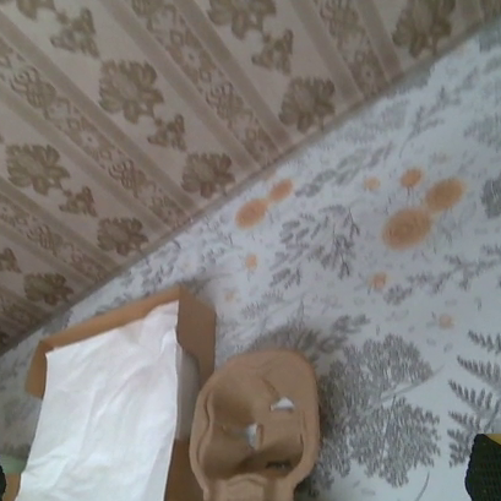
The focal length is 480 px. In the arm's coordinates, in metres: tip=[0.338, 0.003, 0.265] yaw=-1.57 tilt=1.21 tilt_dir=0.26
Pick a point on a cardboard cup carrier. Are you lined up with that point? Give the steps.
Cardboard cup carrier: pixel (251, 455)
Going straight down, the gripper lands: below the picture
Error right in the picture ~ -0.148 m
Error up in the picture ~ 0.099 m
Picture right, in the arm's axes = (cos(yaw), sin(yaw)) = (cos(-1.57), sin(-1.57)) = (0.001, -1.000)
Picture up, in the arm's axes = (-sin(yaw), cos(yaw)) = (1.000, 0.001)
Move = error right * picture right + error up * picture up = -0.148 * (0.001, -1.000) + 0.099 * (1.000, 0.001) = (0.099, 0.148) m
New position = tip + move = (0.338, 0.003) + (0.099, 0.148) = (0.437, 0.151) m
Length of the move = sqrt(0.099**2 + 0.148**2) = 0.178 m
Lined up (within 0.02 m)? 0.178 >= 0.02, so no
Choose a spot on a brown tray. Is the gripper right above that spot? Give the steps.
Brown tray: pixel (255, 491)
Going straight down, the gripper lands: below the picture
Error right in the picture ~ -0.122 m
Error up in the picture ~ 0.059 m
Picture right, in the arm's axes = (cos(yaw), sin(yaw)) = (cos(-1.57), sin(-1.57)) = (0.001, -1.000)
Picture up, in the arm's axes = (-sin(yaw), cos(yaw)) = (1.000, 0.001)
Move = error right * picture right + error up * picture up = -0.122 * (0.001, -1.000) + 0.059 * (1.000, 0.001) = (0.059, 0.122) m
New position = tip + move = (0.338, 0.003) + (0.059, 0.122) = (0.397, 0.125) m
Length of the move = sqrt(0.059**2 + 0.122**2) = 0.136 m
Lined up (within 0.02 m)? 0.136 >= 0.02, so no
